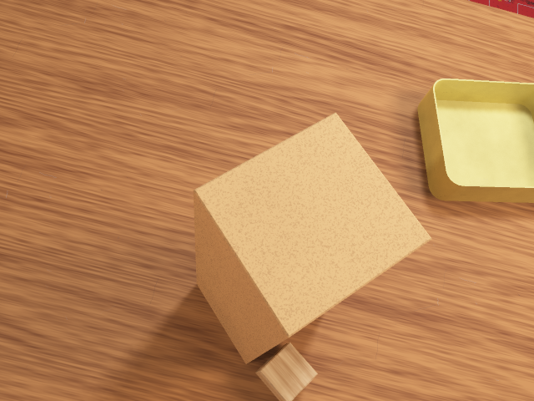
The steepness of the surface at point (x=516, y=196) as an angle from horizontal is 90 deg.
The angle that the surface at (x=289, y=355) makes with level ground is 0 deg.
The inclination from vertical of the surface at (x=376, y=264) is 90 deg.
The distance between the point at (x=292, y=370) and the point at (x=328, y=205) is 8.7 inches.
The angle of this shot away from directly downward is 22 deg.
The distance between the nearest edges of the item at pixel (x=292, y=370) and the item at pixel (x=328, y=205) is 0.2 inches.
